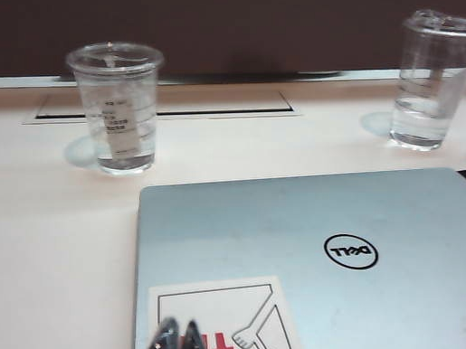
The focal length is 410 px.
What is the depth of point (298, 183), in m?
0.408
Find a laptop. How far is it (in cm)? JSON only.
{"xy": [385, 259], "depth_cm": 31.6}
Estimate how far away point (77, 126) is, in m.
0.565
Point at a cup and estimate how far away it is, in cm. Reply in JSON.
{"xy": [116, 73], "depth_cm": 38.8}
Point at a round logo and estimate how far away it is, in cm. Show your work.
Location: (351, 251)
Edges: (325, 251), (376, 251)
Span in pixels = 376 - 325 = 51 px
Real span: about 4.0 cm
Depth = focal length * real span / span in pixels = 410 * 4.0 / 51 = 32.2 cm
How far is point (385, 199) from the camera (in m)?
0.386
